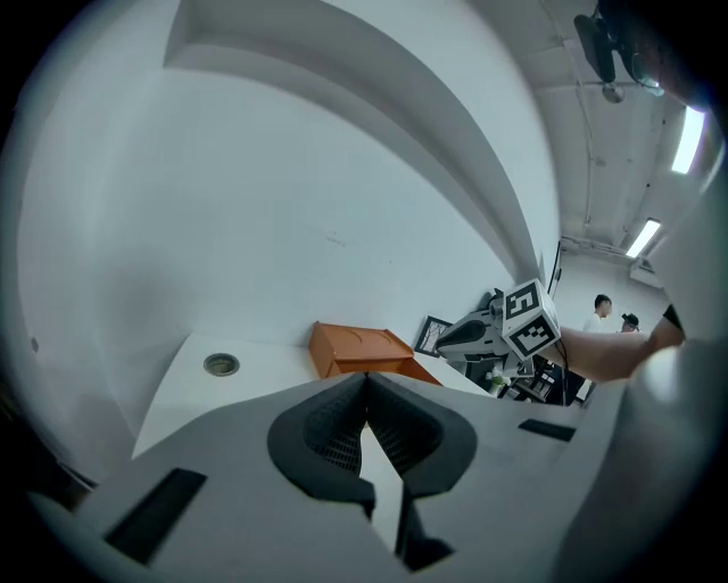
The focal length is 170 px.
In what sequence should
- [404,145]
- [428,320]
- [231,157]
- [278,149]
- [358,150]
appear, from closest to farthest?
1. [231,157]
2. [278,149]
3. [358,150]
4. [404,145]
5. [428,320]

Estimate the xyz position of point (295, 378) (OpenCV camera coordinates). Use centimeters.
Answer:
(-16.6, 20.5, 35.9)

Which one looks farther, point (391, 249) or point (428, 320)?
point (428, 320)

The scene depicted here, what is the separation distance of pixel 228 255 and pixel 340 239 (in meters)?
0.285

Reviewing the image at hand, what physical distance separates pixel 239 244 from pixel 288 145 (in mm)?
266

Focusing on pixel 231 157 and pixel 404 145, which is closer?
pixel 231 157

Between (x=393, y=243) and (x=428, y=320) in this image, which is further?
(x=428, y=320)

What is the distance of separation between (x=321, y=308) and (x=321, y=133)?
47.8 centimetres

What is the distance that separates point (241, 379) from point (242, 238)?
0.308m

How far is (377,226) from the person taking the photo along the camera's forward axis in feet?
1.659

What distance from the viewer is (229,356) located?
32.3 cm

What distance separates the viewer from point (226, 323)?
14.11 inches

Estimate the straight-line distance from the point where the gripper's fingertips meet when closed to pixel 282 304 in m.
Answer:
0.391

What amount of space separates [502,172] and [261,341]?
3.495 ft

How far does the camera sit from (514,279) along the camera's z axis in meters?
1.419

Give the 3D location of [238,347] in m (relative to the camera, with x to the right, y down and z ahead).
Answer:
(-0.325, 0.144, 0.366)

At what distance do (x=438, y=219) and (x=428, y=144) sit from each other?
30.0 centimetres

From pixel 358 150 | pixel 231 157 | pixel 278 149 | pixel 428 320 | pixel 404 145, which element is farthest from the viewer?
pixel 428 320

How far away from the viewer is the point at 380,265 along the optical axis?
0.551 meters

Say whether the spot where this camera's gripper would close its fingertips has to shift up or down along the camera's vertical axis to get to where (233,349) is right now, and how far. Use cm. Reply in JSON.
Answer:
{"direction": "down", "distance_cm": 9.1}

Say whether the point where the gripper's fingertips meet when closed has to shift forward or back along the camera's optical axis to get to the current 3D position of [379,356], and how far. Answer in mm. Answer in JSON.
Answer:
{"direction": "forward", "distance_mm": 335}

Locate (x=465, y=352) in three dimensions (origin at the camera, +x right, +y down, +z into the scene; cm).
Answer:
(16.4, 10.2, 25.3)

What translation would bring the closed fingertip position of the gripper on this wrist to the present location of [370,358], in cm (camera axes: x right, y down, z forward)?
(0.2, 12.0, 31.6)

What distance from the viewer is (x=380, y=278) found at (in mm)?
564

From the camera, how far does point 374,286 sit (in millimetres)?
560

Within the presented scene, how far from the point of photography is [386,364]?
468 millimetres

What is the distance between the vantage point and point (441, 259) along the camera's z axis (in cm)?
70.6
